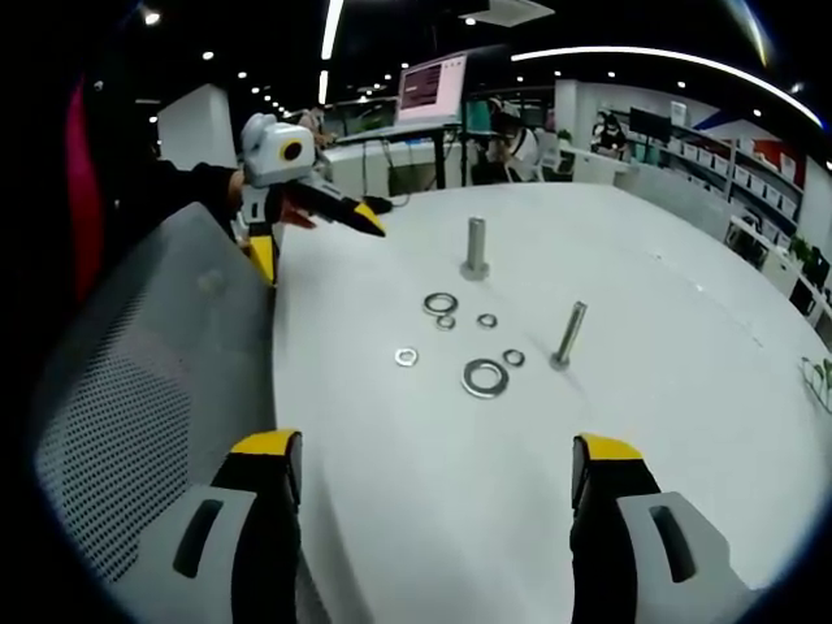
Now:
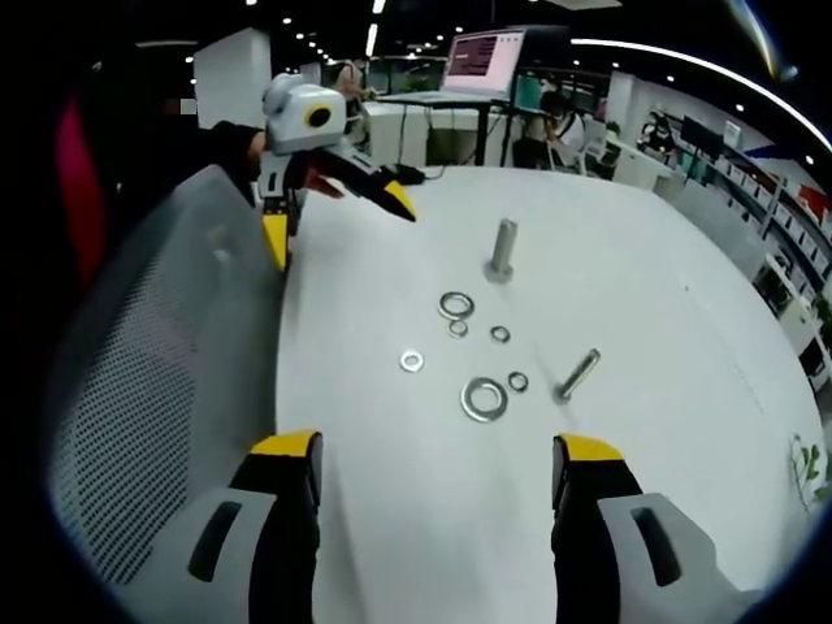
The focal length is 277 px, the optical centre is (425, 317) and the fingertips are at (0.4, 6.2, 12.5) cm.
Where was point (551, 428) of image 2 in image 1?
[557, 395]
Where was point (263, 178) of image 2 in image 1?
[246, 208]
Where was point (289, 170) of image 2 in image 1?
[268, 201]
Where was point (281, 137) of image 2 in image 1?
[259, 170]
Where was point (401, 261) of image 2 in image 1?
[380, 274]
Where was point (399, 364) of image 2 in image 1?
[394, 361]
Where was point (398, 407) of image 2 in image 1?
[399, 398]
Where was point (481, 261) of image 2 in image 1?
[457, 263]
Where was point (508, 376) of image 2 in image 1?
[503, 354]
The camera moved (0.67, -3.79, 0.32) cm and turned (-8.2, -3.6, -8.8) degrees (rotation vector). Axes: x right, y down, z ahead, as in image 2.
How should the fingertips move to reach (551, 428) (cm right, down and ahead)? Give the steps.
Match in image 1: (557, 395)
Lens distortion: too large to triangulate
Depth by eye ≈ 18.1 cm
Right of the camera ≈ 9.5 cm
Down from the camera ≈ 8.3 cm
From the fingertips = (right, down, depth) − fingertips = (9.5, 8.3, 18.1) − (0.4, 6.2, 12.5) = (9.1, 2.1, 5.6) cm
Would closing now pinch that exact spot? no
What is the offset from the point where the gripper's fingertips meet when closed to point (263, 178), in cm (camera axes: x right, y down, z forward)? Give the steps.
Match in image 1: (246, 208)
Lens distortion: too large to triangulate
Depth by eye ≈ 19.8 cm
Right of the camera ≈ -14.9 cm
Down from the camera ≈ -12.8 cm
From the fingertips = (right, down, depth) − fingertips = (-14.9, -12.8, 19.8) − (0.4, 6.2, 12.5) = (-15.3, -19.0, 7.3) cm
Would closing now pinch that exact spot? no
